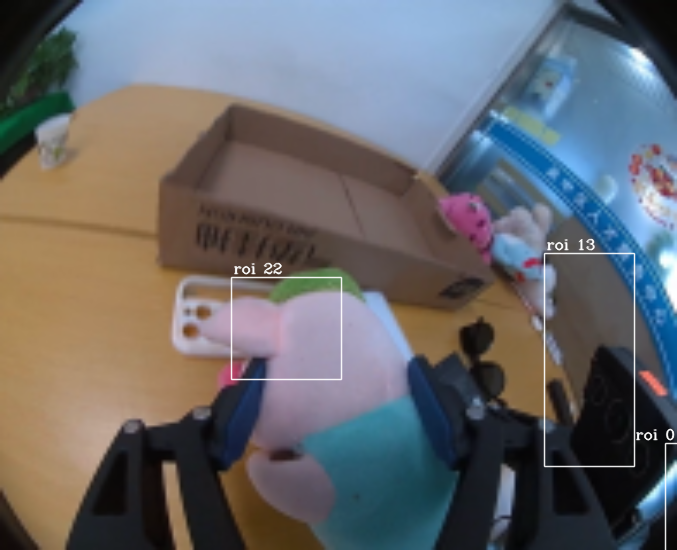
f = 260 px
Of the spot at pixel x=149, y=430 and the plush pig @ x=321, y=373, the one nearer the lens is the spot at pixel x=149, y=430.
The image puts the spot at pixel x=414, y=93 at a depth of 0.767 m.
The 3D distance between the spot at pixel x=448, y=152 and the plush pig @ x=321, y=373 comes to 1.246 m.
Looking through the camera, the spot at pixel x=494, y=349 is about 0.398 m away.
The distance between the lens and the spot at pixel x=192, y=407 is 0.154 m.
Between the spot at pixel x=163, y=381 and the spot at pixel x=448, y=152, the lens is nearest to the spot at pixel x=163, y=381.
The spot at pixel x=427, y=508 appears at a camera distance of 0.076 m.
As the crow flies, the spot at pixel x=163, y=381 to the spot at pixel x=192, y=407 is 0.029 m.
